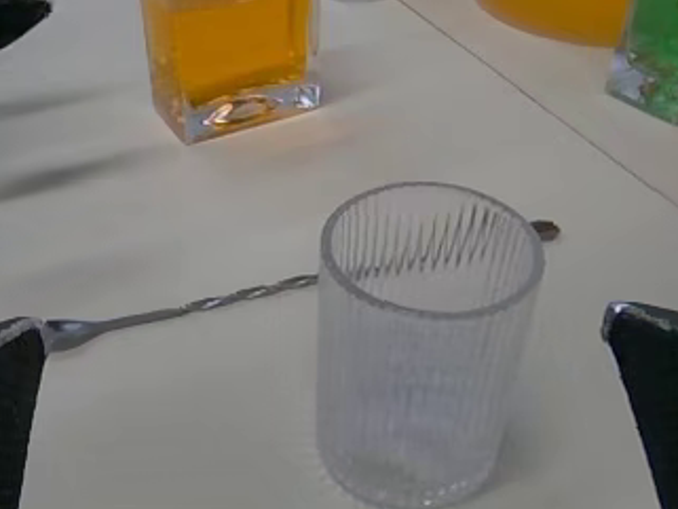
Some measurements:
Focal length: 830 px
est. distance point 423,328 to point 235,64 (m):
0.27
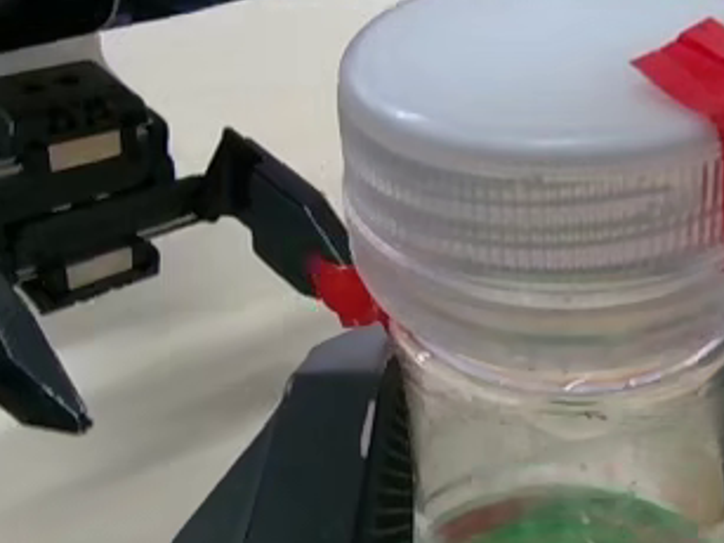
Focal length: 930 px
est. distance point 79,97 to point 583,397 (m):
0.21
